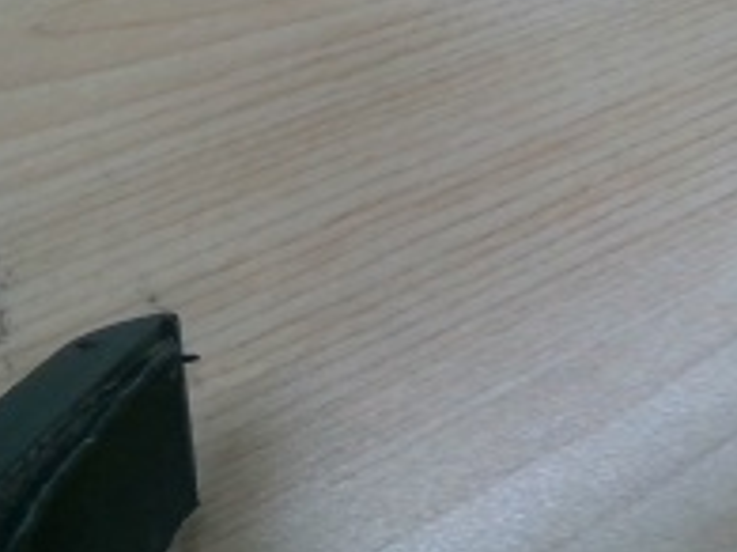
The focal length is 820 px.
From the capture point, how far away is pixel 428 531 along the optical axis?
0.332 ft

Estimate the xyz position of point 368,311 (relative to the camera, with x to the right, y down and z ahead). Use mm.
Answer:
(0, 5, 116)

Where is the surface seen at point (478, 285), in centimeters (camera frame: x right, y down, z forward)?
(1.6, 0.1, 11.6)

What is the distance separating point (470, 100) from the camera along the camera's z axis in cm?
13.1

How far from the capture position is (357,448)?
4.22 inches

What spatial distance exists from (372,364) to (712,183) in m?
0.057

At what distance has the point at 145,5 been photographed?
149 mm

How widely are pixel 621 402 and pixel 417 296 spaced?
0.104 feet

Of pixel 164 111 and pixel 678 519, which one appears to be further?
pixel 164 111

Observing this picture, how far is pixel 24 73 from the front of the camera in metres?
0.146

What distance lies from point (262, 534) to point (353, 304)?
0.109ft

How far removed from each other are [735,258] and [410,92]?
0.057m

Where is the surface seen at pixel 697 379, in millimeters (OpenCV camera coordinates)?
(44, 14, 105)

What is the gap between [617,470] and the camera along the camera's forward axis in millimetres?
101

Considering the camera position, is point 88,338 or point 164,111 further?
point 164,111

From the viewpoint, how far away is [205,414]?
11.3cm

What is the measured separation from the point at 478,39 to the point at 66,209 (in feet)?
0.232

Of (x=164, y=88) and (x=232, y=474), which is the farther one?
(x=164, y=88)

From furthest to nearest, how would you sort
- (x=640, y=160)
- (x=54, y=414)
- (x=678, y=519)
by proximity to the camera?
(x=640, y=160)
(x=678, y=519)
(x=54, y=414)

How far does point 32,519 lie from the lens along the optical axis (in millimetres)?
64

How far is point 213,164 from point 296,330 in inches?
1.28

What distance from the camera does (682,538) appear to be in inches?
3.78

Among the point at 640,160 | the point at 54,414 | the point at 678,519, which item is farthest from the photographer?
the point at 640,160
